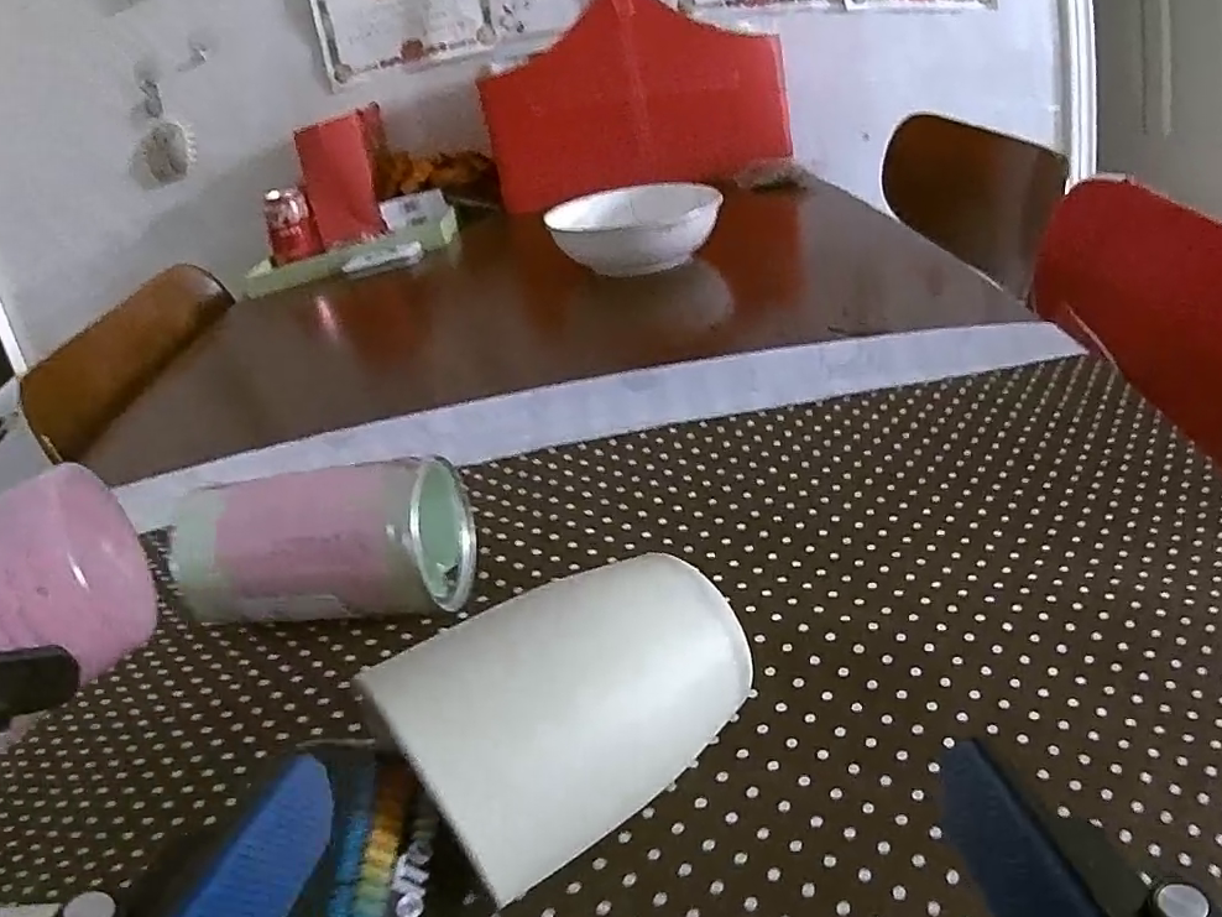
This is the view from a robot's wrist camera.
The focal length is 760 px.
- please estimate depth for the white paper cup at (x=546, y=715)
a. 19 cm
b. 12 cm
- a.
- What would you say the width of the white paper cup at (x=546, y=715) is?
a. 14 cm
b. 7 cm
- b.
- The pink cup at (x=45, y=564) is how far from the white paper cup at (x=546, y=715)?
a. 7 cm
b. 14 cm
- b.
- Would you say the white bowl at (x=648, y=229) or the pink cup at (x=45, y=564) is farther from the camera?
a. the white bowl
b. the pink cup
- a.
